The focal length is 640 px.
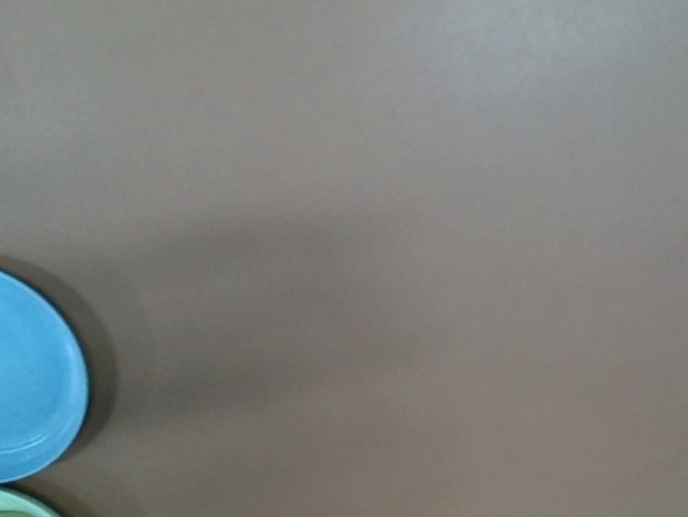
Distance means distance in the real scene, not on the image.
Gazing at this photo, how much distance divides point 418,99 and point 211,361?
0.28m

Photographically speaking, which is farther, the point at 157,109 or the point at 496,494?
the point at 496,494

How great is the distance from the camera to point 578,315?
532mm

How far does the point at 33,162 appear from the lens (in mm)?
531

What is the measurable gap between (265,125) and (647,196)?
315 mm

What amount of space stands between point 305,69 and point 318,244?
13.6cm

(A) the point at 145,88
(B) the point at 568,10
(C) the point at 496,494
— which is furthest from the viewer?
(C) the point at 496,494

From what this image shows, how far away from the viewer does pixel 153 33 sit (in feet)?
1.66

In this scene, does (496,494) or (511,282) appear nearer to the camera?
(511,282)

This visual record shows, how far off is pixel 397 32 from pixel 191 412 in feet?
1.19

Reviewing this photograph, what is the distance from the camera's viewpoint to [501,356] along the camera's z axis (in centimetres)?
54.3

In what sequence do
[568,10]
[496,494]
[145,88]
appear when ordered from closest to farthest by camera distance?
[568,10]
[145,88]
[496,494]

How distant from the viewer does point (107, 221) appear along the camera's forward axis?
0.54 metres

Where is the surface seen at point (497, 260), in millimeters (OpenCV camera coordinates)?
(129, 2, 526)

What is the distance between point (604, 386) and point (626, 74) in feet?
0.87

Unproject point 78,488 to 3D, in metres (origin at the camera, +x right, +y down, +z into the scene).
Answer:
(-0.241, 0.210, 0.591)

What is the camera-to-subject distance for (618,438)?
55.4 centimetres

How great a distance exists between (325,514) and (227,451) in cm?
10.8

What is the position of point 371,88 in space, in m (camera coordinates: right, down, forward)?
(0.022, -0.131, 0.504)

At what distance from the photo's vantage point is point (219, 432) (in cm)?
57.2

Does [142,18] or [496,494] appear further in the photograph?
[496,494]

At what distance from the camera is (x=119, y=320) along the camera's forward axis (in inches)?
21.84

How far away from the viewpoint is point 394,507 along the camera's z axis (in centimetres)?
58.0
